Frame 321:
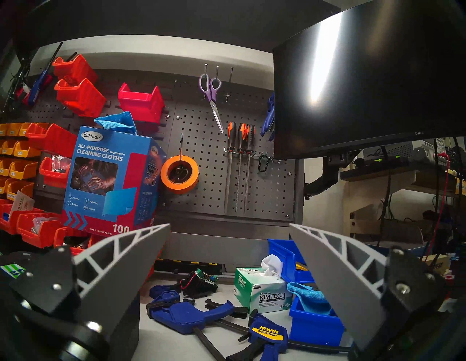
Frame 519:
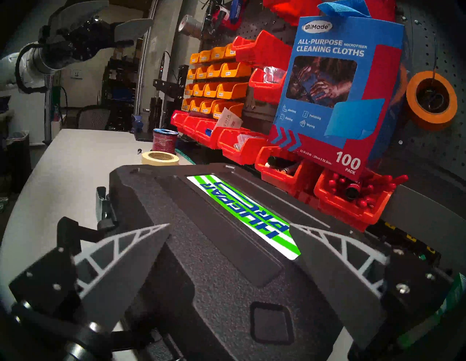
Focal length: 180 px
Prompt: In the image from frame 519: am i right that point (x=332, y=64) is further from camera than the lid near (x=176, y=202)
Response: yep

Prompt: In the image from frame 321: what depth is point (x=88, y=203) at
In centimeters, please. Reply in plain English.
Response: Measured from the camera, point (x=88, y=203) is 35.5 centimetres away.

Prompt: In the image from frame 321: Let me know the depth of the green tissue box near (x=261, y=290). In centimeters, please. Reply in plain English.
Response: The distance between the camera and the green tissue box near (x=261, y=290) comes out to 39.7 centimetres.

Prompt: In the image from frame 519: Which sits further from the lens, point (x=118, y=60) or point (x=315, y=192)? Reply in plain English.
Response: Depth comparison of point (x=315, y=192) and point (x=118, y=60): the farther is point (x=118, y=60).

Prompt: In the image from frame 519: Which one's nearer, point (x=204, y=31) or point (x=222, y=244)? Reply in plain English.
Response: Point (x=204, y=31) and point (x=222, y=244) differ in depth, and the closer of them is point (x=222, y=244).

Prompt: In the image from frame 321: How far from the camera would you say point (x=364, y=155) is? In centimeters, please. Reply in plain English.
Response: The range from the camera to point (x=364, y=155) is 64.5 centimetres.

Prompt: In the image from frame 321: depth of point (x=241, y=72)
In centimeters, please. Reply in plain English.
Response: The camera sees point (x=241, y=72) at a depth of 80.7 centimetres.

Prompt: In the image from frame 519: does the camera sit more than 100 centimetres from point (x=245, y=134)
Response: nope

